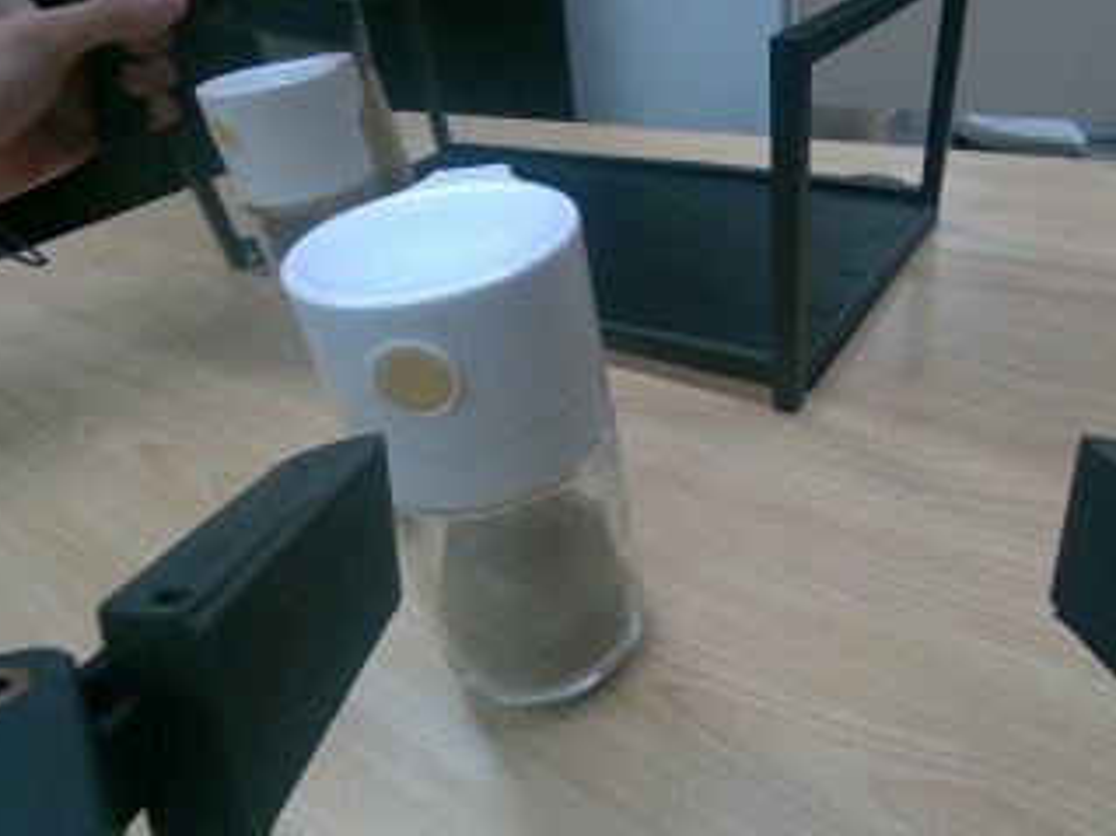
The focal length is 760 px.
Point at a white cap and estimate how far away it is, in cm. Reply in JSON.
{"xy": [285, 106], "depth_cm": 30.7}
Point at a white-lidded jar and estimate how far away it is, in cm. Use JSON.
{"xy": [439, 281], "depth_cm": 12.6}
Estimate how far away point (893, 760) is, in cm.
18.4
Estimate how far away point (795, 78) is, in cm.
22.1
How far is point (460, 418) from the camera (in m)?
0.14
